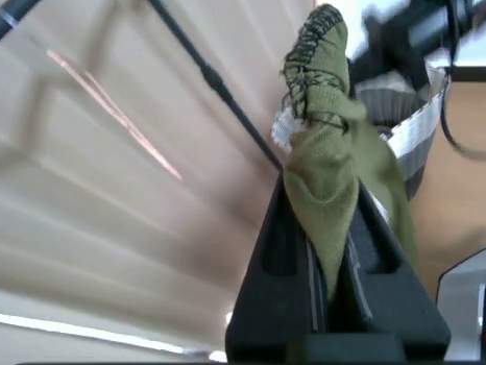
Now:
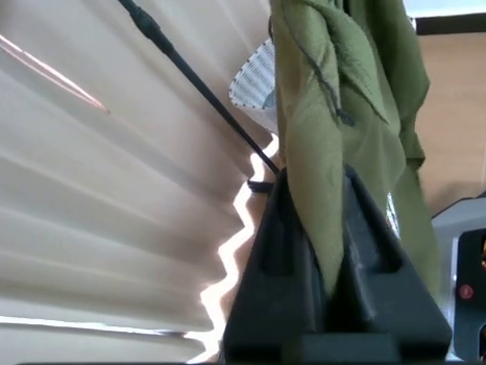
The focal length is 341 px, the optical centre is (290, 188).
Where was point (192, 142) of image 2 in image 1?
[234, 174]
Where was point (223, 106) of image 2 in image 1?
[267, 145]
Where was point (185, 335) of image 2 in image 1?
[209, 355]
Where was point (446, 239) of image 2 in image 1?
[473, 285]
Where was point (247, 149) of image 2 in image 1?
hidden
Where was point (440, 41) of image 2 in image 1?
[470, 89]
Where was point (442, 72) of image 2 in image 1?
[472, 119]
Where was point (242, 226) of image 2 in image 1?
hidden
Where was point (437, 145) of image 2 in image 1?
[464, 191]
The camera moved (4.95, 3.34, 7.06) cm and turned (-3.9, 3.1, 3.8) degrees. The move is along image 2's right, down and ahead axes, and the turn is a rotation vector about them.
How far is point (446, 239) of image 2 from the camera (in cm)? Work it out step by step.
In image 1: (473, 285)
Lens distortion: small
With the camera's turn undone = (473, 285) rotated by (3.9, -3.1, -3.8) degrees = (452, 247)
Parallax in y = 247 - 239 = 8 px, too small to triangulate
Estimated depth ≈ 79.8 cm
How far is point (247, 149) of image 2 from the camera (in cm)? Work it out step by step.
In image 1: hidden, so can't triangulate
Estimated depth ≈ 129.6 cm
